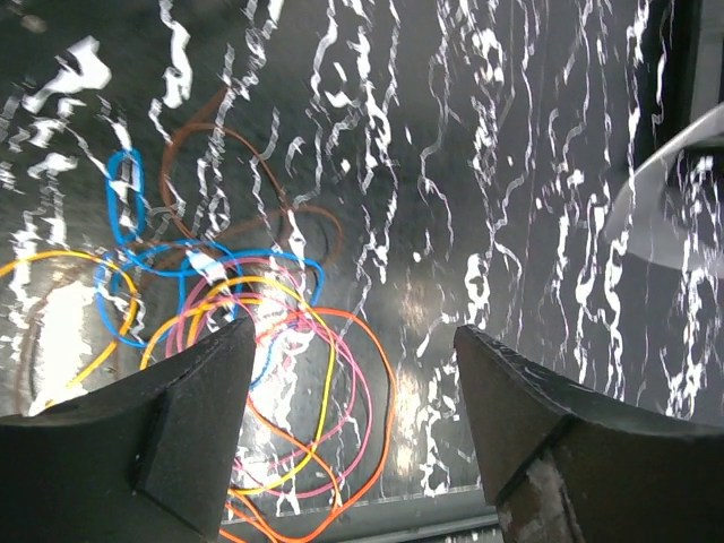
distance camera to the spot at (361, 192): 33.0 centimeters
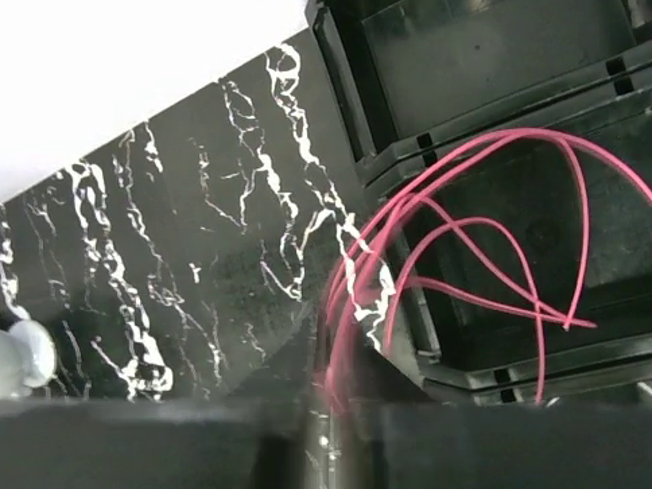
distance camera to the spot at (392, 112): 34.4 centimeters
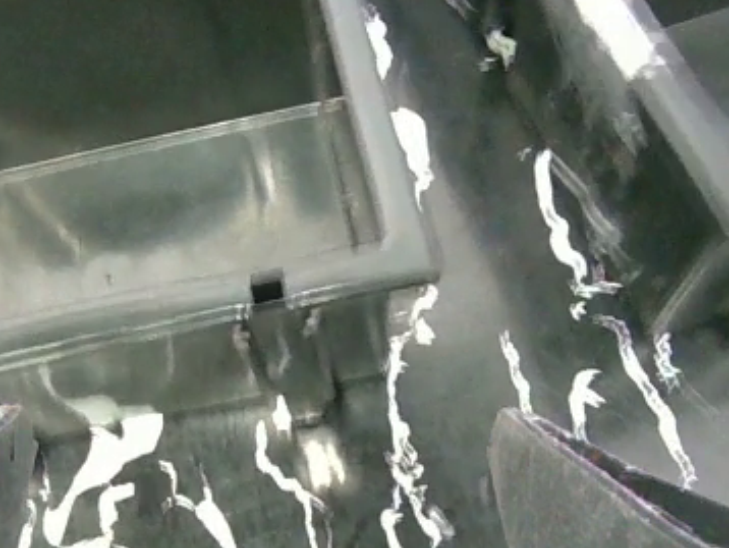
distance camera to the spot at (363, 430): 22.6 centimeters
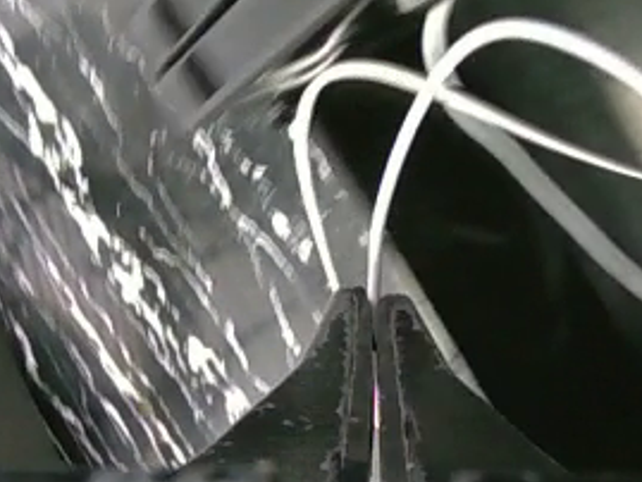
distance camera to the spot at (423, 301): 18.9 centimeters
